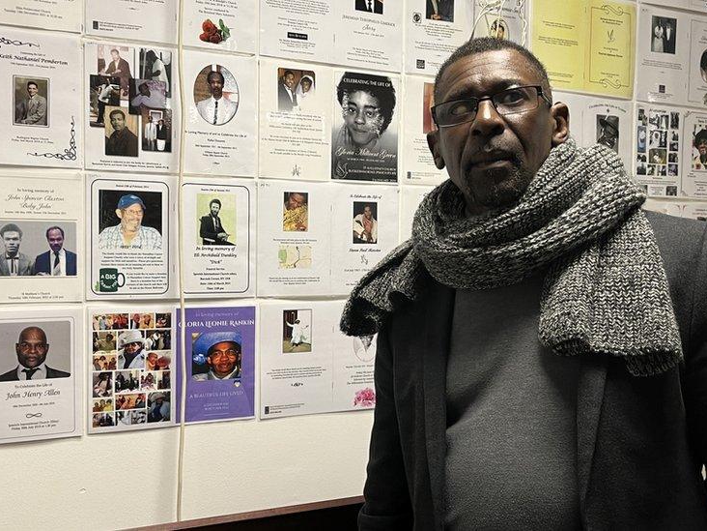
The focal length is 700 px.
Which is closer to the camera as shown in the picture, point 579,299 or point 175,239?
point 579,299

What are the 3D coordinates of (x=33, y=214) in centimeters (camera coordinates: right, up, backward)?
(-60, 10, -127)

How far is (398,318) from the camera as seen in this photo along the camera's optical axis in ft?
3.71

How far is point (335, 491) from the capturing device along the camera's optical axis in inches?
61.3

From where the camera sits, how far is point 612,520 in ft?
2.93

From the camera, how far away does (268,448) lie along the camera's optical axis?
58.6 inches

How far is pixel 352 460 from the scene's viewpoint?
5.18 ft

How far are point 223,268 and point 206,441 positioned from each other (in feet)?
1.18

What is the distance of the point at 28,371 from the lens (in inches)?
50.2

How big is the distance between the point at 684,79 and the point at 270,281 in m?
1.28

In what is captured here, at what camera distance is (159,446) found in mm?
1384

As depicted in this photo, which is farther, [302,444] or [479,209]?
[302,444]

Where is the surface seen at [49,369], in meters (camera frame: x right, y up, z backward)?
(-0.58, -0.20, -1.29)

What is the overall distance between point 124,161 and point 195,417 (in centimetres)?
54

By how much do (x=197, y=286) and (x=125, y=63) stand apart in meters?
0.46

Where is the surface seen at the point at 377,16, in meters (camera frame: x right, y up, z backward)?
(0.05, 0.56, -1.57)

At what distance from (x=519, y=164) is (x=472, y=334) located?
0.84 ft

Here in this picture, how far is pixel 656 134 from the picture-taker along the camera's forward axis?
191 cm

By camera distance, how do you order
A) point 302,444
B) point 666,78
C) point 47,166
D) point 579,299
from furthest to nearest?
point 666,78, point 302,444, point 47,166, point 579,299

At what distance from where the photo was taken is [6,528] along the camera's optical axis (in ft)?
4.12

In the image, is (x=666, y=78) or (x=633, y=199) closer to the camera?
(x=633, y=199)

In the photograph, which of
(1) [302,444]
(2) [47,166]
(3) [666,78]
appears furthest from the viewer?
(3) [666,78]

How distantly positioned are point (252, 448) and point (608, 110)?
4.06ft
